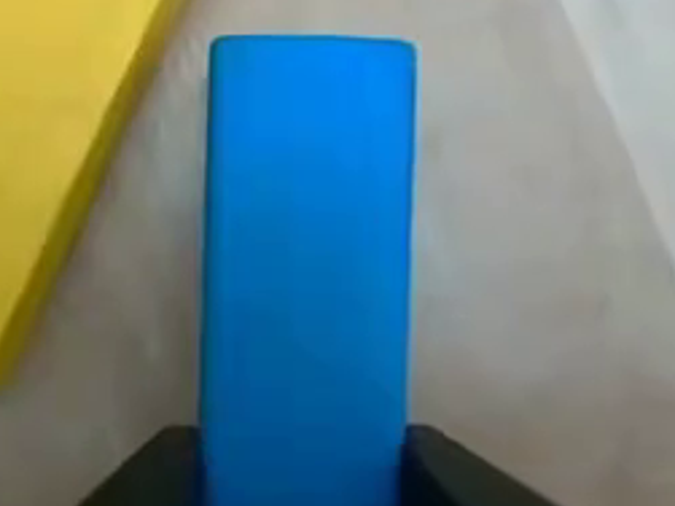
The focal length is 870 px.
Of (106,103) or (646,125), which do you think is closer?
(106,103)

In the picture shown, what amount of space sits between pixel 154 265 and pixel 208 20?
33mm

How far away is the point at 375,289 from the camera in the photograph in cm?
10.2

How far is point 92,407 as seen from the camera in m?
0.110

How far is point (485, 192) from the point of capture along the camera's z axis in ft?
0.384

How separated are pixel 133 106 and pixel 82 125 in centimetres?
1.4

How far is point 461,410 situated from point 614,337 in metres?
0.022

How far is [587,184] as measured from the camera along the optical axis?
0.119 m

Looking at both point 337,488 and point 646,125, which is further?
point 646,125

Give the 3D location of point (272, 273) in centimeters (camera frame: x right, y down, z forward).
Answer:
(-0.8, 0.2, 10.0)

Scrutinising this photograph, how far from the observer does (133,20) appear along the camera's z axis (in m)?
0.099

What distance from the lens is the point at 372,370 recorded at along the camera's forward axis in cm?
10.0

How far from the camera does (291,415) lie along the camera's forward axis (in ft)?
0.325

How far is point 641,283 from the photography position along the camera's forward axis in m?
0.119

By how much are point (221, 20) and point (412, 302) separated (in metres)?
0.044

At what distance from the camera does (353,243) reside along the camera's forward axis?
0.102 m

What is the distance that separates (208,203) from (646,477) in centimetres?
6.7

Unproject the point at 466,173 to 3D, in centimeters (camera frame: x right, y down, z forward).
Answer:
(1.6, -1.0, 11.7)

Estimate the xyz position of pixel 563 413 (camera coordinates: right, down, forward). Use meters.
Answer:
(0.029, 0.021, 0.117)
